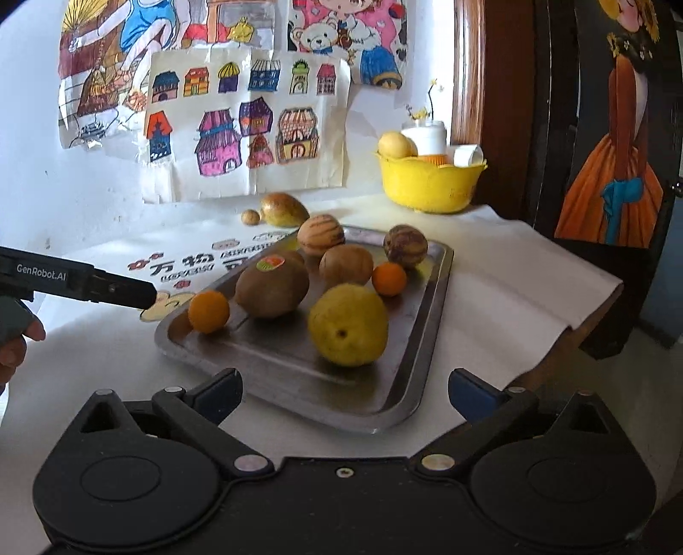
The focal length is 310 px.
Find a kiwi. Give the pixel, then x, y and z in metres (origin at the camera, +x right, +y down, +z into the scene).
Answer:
(272,288), at (-0.055, -0.005, 0.240)

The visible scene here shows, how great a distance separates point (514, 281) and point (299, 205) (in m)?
0.308

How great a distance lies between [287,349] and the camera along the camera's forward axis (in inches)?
9.17

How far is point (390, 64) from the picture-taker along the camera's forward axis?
1.705 feet

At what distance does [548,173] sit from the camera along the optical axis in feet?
2.136

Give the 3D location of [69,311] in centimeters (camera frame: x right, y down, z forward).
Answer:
(-30.8, 1.8, 25.9)

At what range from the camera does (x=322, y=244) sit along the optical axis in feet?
1.146

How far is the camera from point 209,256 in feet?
1.240

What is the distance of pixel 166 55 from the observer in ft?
1.037

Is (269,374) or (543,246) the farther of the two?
(543,246)

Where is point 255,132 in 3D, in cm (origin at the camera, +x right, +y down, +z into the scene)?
(-14.8, -27.0, 46.8)

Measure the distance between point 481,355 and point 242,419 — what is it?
0.175 metres

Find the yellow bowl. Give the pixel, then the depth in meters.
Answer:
(427, 185), 0.489 meters

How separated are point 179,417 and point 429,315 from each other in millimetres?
213

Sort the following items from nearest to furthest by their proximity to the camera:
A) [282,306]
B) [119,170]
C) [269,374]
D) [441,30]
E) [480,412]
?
[480,412]
[269,374]
[282,306]
[119,170]
[441,30]

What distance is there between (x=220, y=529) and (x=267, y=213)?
17.17 inches

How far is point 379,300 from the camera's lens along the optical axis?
0.682 ft

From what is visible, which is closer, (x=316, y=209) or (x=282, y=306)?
(x=282, y=306)

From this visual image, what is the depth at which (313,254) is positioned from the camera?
36.2 cm
